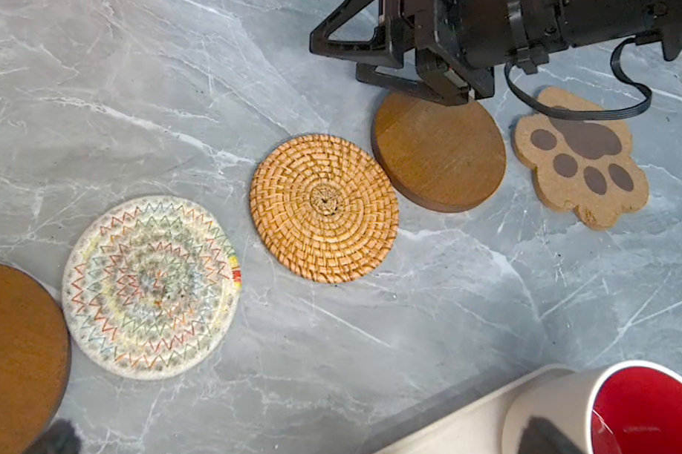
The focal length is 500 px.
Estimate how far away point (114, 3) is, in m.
0.41
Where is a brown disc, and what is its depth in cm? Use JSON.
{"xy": [440, 152], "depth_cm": 38.9}
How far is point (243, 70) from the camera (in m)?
0.40
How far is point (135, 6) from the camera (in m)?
0.41
